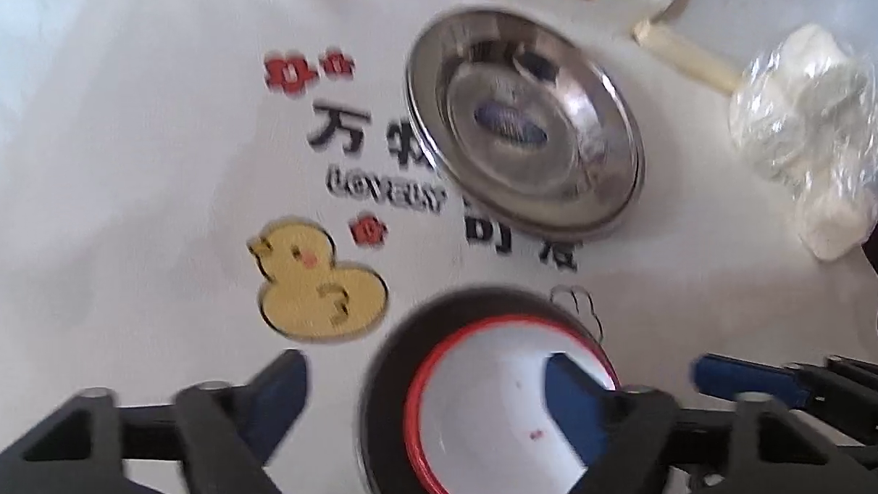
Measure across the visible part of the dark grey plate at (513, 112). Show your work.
Physical size: about 16.0 cm
Edges: (417, 41), (628, 204)
Apparent size = sqrt((628 - 417)^2 + (204 - 41)^2) = 267 px
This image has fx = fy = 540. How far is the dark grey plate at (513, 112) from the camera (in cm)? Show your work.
Distance = focal length * physical size / apparent size = 540 * 16.0 / 267 = 32.4 cm
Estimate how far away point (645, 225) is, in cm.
35.9
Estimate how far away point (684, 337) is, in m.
0.33
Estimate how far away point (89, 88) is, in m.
0.25
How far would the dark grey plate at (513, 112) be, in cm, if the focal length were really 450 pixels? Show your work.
Distance = focal length * physical size / apparent size = 450 * 16.0 / 267 = 27.0 cm
